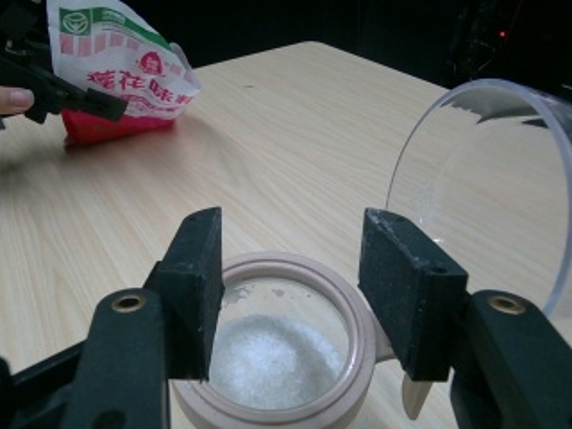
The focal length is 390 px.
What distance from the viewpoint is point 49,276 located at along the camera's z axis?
0.28m

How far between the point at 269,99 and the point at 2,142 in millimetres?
322

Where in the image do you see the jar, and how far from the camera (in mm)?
[274, 358], 166 mm

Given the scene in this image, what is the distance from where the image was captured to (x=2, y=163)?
383mm

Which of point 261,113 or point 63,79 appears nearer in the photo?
point 63,79

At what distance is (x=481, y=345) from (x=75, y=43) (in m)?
0.36

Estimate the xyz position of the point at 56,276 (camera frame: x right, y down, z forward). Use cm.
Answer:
(-17.0, 4.6, 27.5)

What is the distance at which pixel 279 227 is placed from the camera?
325 millimetres

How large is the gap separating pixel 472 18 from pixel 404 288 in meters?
1.95

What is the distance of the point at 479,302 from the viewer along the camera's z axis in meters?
0.07

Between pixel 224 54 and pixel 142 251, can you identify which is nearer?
pixel 142 251

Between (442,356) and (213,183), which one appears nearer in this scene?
(442,356)

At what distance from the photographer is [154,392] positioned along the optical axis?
4.8 centimetres

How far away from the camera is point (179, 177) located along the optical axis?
1.228ft

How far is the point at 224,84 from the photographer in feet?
1.81

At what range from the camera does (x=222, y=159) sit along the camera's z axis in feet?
1.31

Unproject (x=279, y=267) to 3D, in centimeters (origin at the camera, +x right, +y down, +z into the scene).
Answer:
(-0.3, 2.3, 17.3)

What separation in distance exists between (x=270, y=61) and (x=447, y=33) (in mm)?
1105
